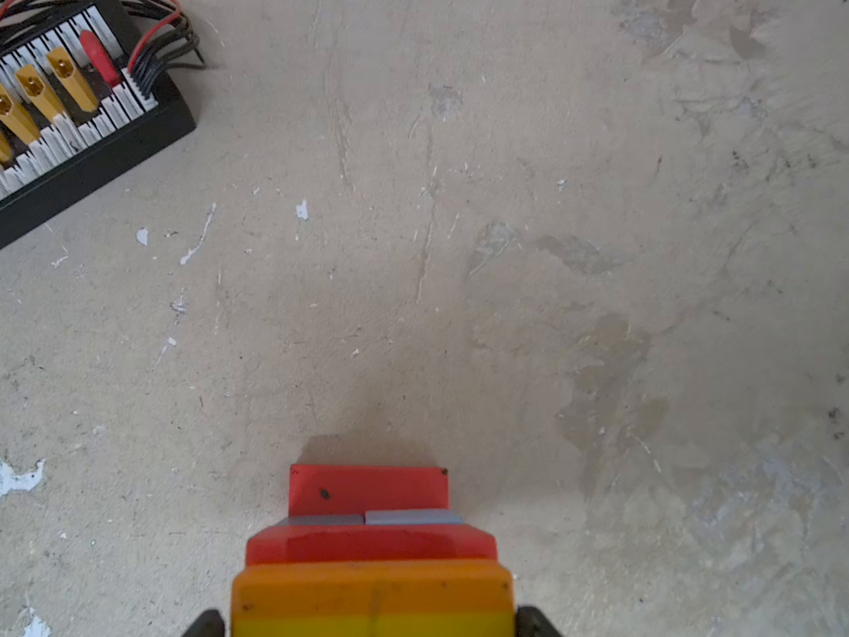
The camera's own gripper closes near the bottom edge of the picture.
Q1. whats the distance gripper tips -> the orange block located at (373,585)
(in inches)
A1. 0.7 inches

